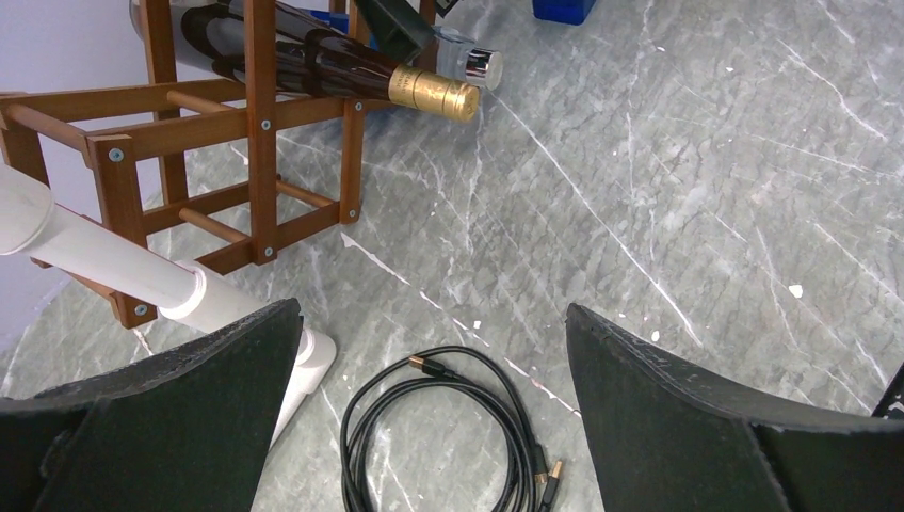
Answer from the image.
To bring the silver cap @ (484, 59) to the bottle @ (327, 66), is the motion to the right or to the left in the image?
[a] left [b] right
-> a
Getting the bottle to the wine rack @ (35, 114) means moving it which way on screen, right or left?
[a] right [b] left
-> b
